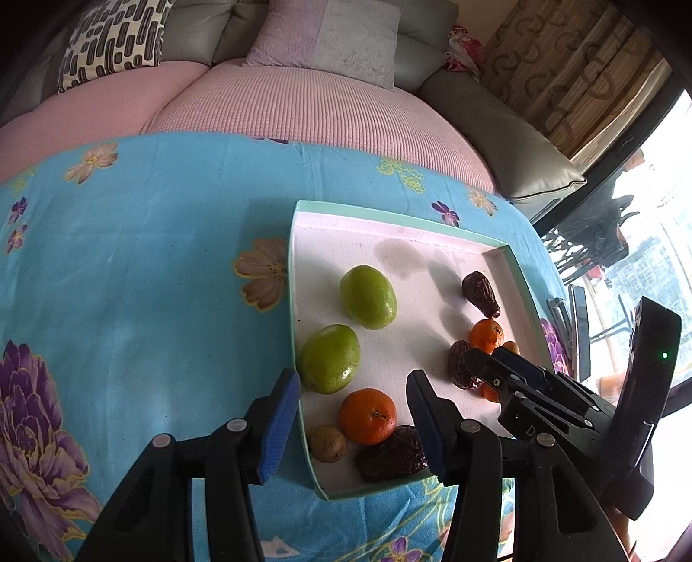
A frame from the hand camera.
To grasp the green fruit at (368,297), the gripper must open about 0.038 meters.
For the orange at (366,412) versus the green fruit at (368,297), closer to the camera is the orange.
The camera's distance to the blue flowered cloth at (145,320) comes out to 0.154 meters.
